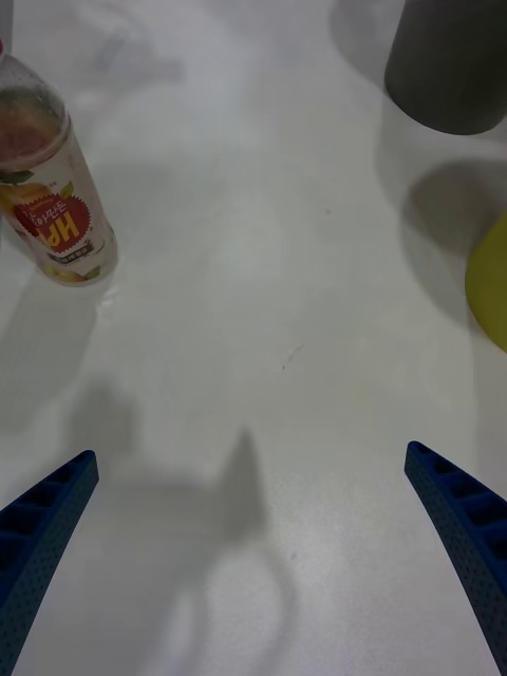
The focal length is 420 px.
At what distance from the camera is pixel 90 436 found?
0.313 metres

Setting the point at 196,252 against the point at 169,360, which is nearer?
the point at 169,360

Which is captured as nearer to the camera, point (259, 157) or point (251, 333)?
point (251, 333)

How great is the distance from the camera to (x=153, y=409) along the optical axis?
328mm

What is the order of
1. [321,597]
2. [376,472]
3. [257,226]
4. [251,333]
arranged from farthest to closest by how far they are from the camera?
[257,226], [251,333], [376,472], [321,597]

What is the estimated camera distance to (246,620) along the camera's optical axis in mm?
282

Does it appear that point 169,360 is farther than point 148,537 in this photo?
Yes

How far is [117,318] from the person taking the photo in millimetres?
351

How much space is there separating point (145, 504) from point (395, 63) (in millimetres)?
516

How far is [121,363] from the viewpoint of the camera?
0.338 metres

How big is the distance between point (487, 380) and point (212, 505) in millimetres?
260

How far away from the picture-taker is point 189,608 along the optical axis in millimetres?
281

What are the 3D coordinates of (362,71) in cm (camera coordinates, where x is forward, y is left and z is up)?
(49.4, -13.7, 32.5)

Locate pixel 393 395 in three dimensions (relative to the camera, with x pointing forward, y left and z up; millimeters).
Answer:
(353, -123, -46)

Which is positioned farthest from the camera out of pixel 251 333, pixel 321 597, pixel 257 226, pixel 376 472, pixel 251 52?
pixel 251 52

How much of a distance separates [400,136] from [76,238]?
37.0 centimetres

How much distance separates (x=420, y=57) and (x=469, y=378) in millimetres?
330

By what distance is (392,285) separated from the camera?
0.392 meters

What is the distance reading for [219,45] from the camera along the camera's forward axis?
0.487 m

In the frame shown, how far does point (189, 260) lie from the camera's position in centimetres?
38.1

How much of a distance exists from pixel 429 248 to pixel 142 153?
0.999ft

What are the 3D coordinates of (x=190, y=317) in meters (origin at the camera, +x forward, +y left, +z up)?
(0.360, 0.050, 0.021)

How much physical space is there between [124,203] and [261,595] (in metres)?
0.352
